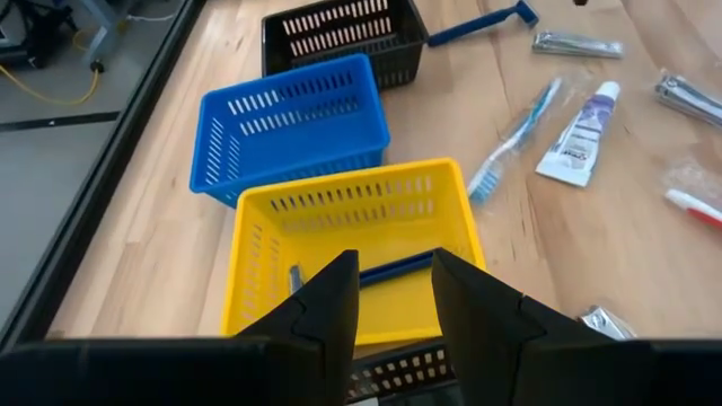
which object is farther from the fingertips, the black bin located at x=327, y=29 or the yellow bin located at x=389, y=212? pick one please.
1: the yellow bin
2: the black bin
2
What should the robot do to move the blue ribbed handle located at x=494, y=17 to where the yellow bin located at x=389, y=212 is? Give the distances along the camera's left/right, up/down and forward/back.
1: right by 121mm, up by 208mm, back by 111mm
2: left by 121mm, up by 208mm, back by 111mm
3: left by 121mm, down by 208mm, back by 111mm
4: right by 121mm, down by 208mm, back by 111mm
3
